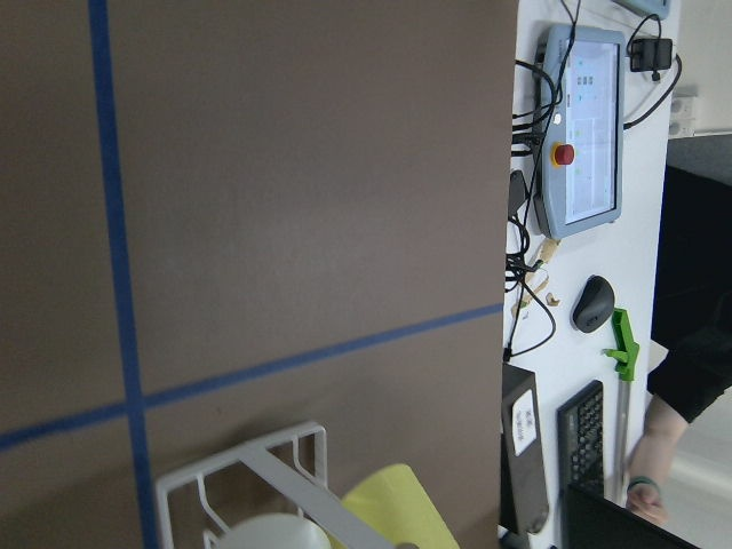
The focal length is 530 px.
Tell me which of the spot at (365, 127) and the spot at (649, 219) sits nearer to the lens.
spot at (365, 127)
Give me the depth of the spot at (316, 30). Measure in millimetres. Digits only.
387
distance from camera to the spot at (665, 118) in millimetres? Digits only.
1045
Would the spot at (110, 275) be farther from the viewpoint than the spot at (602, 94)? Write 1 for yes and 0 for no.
0
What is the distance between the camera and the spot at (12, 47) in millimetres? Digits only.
271
